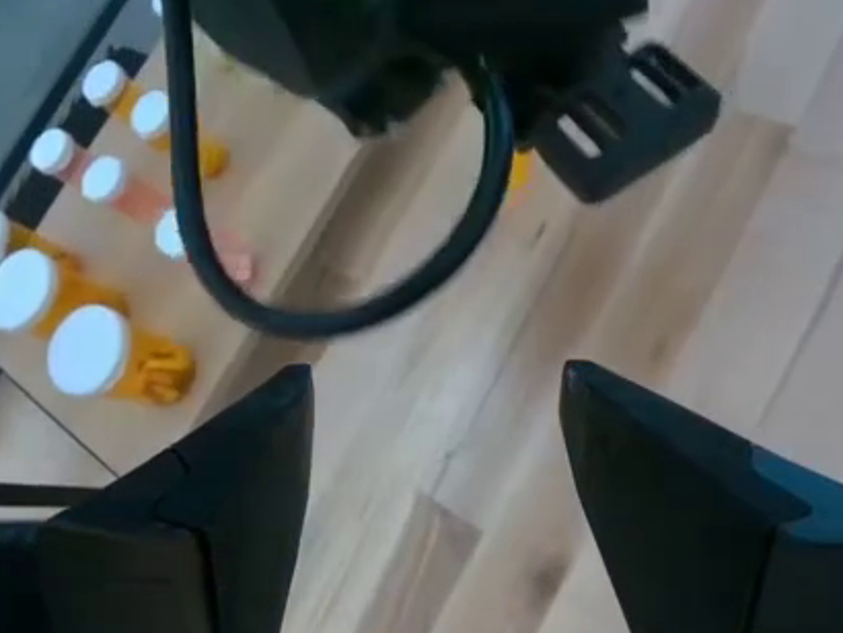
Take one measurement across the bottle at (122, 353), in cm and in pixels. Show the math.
Physical span ≈ 7.6 cm
Edges: (48, 348), (191, 359)
Apparent span = √((191 − 48)² + (359 − 348)²) = 143 px
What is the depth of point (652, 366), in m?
0.337
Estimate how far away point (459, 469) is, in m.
0.355
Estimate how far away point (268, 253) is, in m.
0.388
